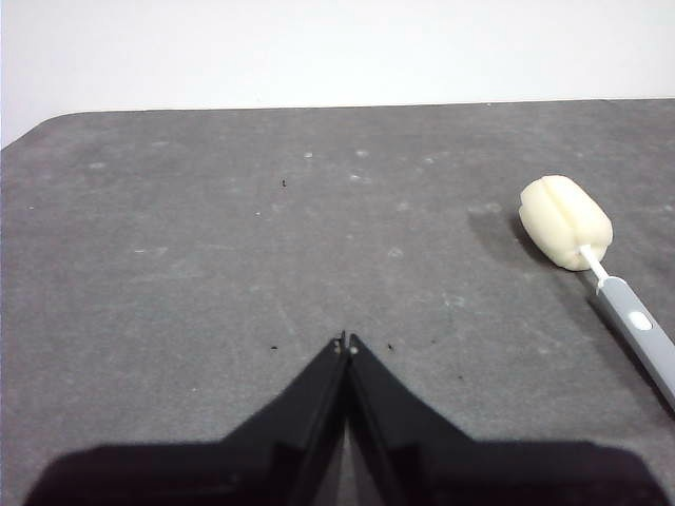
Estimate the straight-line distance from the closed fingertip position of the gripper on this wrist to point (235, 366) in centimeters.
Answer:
17.3

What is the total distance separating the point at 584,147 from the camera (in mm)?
600

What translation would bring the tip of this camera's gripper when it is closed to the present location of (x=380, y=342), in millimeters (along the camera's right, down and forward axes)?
(22, 30, 172)

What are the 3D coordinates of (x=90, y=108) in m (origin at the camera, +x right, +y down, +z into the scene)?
(-0.378, -0.216, 0.714)

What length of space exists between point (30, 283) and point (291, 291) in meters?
0.196

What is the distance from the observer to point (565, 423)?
25.3 cm

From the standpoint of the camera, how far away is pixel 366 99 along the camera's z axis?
2.434 ft

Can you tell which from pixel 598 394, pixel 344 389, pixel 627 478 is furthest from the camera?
pixel 598 394

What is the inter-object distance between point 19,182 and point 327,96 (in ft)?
1.387

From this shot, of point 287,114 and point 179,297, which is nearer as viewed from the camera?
point 179,297

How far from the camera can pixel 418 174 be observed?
0.530m

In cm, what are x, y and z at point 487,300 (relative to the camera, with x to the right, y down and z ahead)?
(10.1, 3.4, 34.2)

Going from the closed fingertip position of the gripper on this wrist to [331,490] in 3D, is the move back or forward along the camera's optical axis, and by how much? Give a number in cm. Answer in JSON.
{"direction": "back", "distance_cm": 2.6}

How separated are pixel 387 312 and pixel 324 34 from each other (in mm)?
504

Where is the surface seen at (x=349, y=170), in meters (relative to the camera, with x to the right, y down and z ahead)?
(0.005, -0.095, 0.540)

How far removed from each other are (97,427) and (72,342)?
3.06 inches

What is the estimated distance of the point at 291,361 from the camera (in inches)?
11.47

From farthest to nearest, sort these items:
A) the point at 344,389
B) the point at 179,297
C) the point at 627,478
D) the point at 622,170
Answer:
the point at 622,170 > the point at 179,297 > the point at 344,389 > the point at 627,478

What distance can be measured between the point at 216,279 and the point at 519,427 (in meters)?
0.229

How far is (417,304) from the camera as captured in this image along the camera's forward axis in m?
0.338

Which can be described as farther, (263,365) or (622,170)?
(622,170)

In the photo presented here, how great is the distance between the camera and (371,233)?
1.383 ft

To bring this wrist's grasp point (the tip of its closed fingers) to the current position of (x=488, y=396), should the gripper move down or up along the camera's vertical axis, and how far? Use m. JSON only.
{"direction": "down", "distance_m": 0.053}

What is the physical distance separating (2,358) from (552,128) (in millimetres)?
660

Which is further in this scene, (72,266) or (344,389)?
(72,266)

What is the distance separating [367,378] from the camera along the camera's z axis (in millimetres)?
102

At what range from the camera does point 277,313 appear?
1.081ft
